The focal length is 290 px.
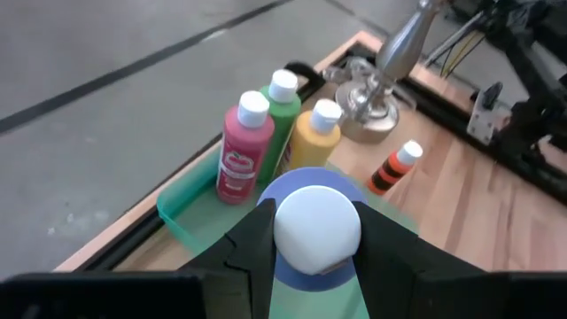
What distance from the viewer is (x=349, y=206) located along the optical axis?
87 mm

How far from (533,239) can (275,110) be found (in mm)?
498

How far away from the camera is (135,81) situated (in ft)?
5.088

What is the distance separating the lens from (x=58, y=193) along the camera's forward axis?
112.0 cm

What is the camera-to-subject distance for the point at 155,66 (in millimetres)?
1657

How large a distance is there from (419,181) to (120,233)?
1.458 feet

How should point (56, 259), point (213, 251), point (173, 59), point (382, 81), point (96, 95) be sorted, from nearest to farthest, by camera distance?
1. point (213, 251)
2. point (382, 81)
3. point (56, 259)
4. point (96, 95)
5. point (173, 59)

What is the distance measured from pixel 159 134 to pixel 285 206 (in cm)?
145.3

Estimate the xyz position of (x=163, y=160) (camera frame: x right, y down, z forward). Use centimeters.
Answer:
(-56.3, -0.7, 131.6)

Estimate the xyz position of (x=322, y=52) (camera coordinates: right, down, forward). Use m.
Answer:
(0.280, -0.834, 2.179)

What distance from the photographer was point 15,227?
101.8cm

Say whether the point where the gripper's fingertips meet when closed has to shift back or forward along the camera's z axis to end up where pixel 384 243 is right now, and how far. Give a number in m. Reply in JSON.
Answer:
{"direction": "back", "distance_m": 0.037}

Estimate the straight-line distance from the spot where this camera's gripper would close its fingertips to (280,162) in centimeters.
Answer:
24.6

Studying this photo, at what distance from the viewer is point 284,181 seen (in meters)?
0.111

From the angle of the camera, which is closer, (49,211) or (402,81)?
(402,81)

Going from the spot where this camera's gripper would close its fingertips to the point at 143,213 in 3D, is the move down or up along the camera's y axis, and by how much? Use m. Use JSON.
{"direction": "down", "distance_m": 0.039}

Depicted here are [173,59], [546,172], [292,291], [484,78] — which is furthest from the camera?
[484,78]

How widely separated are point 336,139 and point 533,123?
446 mm

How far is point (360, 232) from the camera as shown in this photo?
0.288ft

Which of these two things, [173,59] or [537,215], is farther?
[173,59]

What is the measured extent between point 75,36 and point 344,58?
5.729ft

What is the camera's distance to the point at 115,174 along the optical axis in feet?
4.012

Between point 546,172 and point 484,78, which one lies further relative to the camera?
point 484,78

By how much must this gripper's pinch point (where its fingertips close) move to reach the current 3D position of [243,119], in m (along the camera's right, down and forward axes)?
(-0.049, -0.058, 0.153)

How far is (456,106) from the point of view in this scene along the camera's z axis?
0.620 meters

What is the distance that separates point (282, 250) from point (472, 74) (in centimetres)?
301.9

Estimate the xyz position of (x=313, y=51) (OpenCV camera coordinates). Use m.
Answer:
(0.204, -0.831, 2.155)
